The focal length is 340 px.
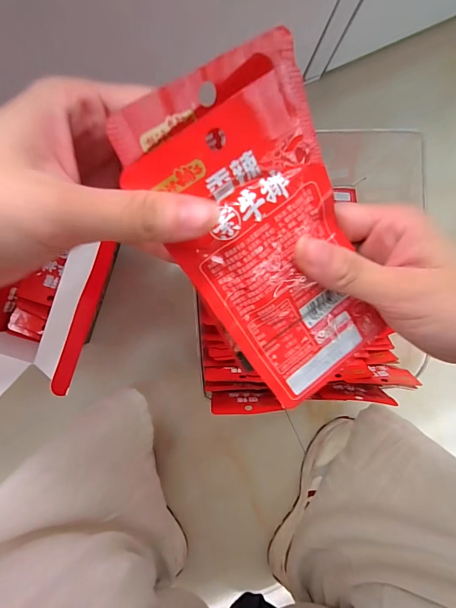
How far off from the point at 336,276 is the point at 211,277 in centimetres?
5.8

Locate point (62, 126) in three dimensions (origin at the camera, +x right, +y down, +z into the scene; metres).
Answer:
(-0.061, -0.065, 0.125)

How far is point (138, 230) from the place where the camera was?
0.122 meters

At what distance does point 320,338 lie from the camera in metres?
0.187

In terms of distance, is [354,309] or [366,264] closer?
[366,264]

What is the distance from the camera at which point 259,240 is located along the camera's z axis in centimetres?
15.3

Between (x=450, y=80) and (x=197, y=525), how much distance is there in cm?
74.3

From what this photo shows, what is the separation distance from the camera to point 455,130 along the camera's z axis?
1.628 ft

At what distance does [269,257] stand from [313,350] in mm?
63

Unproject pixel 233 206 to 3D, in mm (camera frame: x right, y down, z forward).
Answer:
(2, -42, 145)

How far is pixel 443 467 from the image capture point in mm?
306

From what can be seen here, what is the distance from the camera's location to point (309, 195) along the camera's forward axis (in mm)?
158

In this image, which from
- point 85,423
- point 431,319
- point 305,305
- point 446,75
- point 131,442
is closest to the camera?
point 431,319

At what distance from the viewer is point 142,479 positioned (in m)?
0.351

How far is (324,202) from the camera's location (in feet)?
0.530

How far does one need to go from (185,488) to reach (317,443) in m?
0.204

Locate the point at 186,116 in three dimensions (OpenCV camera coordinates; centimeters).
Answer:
(-1.6, -7.1, 12.8)

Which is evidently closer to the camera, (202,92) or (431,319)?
(202,92)

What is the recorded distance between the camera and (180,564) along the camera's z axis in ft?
1.582

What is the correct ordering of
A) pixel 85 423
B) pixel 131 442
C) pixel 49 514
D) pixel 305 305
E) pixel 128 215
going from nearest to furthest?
pixel 128 215, pixel 305 305, pixel 49 514, pixel 85 423, pixel 131 442

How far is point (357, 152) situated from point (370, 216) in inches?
14.40

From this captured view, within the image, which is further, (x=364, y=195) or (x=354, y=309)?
(x=364, y=195)
